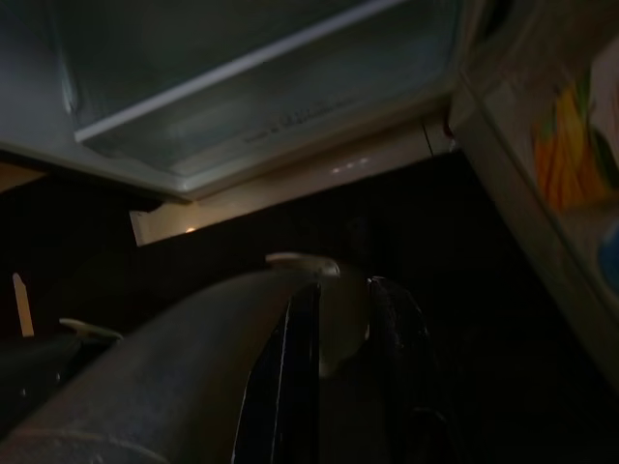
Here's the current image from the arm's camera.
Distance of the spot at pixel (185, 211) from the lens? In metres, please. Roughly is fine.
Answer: Roughly 0.73 metres.
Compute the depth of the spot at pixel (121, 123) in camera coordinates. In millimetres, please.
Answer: Roughly 461 millimetres.
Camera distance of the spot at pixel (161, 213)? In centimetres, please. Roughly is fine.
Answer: Roughly 74 centimetres.
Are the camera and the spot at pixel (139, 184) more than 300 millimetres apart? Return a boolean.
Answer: True
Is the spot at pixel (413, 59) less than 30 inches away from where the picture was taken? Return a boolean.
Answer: True
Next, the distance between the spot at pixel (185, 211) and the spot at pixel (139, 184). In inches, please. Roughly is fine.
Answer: Roughly 5 inches.
